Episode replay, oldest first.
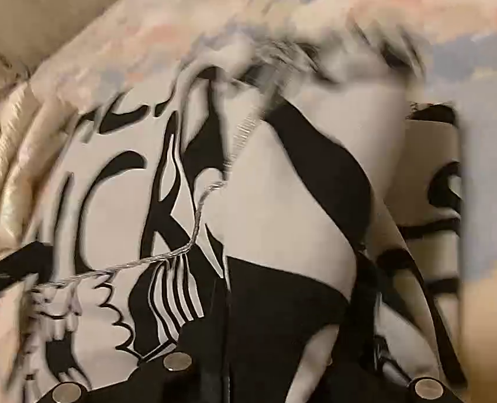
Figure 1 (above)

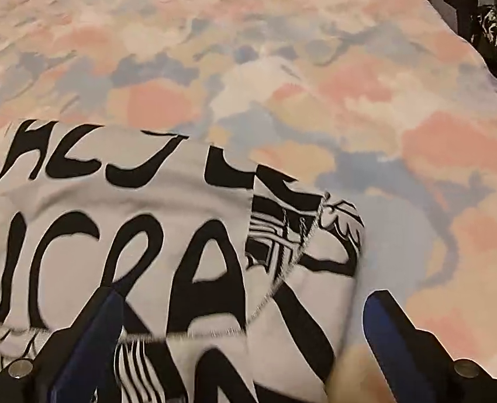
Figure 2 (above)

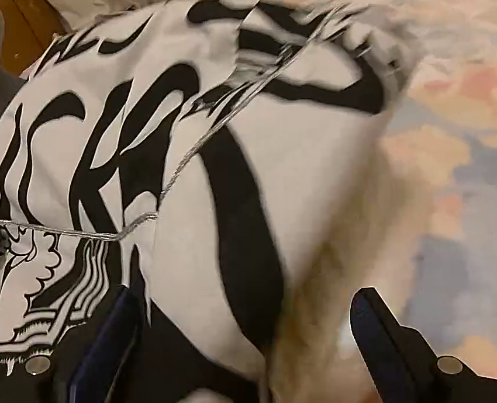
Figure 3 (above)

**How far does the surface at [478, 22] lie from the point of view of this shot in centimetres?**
55.3 cm

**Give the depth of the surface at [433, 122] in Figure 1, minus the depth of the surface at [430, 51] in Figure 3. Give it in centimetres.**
-35.2 cm

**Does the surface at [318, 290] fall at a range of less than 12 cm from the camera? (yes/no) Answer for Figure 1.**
Yes

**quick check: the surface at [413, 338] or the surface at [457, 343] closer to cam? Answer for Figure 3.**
The surface at [413, 338]

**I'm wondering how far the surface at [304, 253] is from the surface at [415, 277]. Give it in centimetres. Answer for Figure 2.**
9.0 cm

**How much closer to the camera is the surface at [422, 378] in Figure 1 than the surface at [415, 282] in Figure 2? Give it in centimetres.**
18.0 cm

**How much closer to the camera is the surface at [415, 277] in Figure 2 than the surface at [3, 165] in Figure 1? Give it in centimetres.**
24.9 cm

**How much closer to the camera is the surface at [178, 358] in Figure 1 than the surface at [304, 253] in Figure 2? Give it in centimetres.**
18.0 cm

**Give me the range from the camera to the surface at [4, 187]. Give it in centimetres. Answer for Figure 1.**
50.0 cm

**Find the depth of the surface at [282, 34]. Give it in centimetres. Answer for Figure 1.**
32.6 cm

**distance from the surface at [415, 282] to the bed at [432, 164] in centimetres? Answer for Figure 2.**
12.1 cm

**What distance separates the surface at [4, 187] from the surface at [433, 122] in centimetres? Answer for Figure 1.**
60.1 cm

